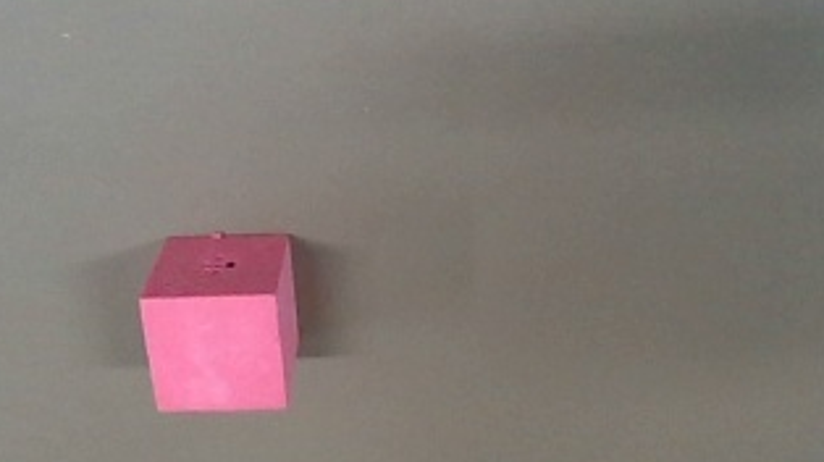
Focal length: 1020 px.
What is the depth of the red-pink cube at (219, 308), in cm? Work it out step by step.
Actual size: about 8.1 cm
Endpoints: (219, 234), (219, 410)
Apparent size = 410 - 234 = 176 px
Depth = focal length * actual size / apparent size = 1020 * 8.1 / 176 = 46.9 cm
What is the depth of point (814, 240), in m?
0.483
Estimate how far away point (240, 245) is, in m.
0.479
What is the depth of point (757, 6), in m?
0.440
